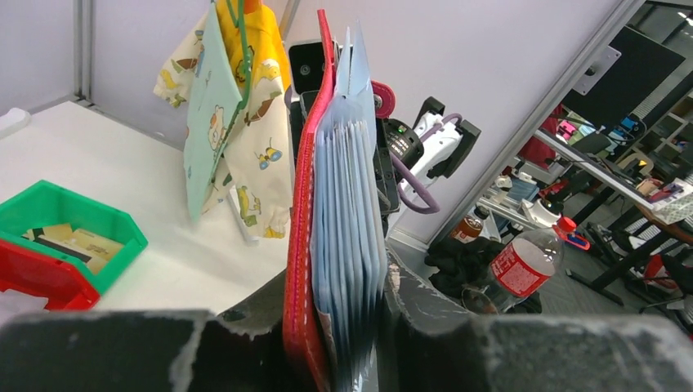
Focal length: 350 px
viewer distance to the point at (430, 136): 19.5 inches
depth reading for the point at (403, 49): 29.3 inches
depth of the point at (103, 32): 32.6 inches
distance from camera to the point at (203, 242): 27.6 inches
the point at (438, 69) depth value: 29.9 inches
